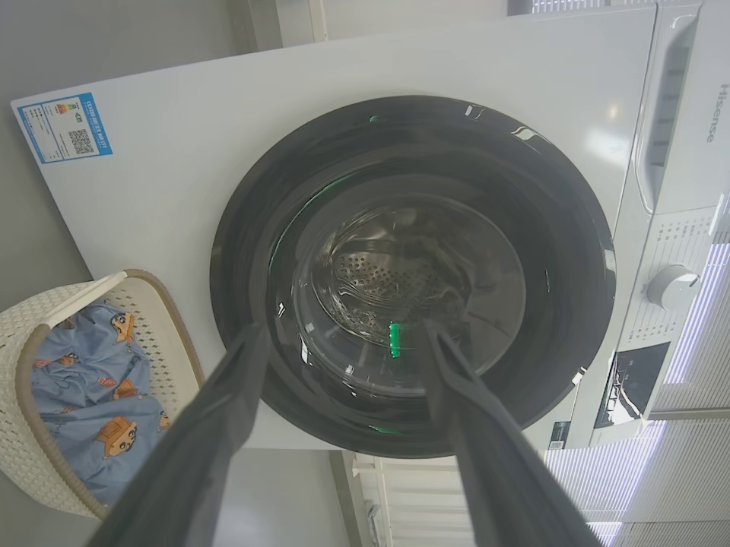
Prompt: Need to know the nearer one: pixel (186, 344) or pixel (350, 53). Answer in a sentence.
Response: Pretty sure it's pixel (350, 53).

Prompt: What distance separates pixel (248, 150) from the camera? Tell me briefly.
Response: Close to 39.2 centimetres.

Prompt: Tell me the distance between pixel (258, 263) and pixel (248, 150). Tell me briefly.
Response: Around 12.6 centimetres, point to point.

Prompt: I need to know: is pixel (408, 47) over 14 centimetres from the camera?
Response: Yes.

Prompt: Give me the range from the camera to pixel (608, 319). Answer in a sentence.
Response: That's 41.3 centimetres.

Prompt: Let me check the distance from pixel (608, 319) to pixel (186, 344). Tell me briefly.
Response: 53.7 centimetres

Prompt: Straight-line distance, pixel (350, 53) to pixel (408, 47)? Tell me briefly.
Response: approx 5.3 centimetres

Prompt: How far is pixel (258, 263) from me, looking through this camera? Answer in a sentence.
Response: It's 43.2 centimetres away.

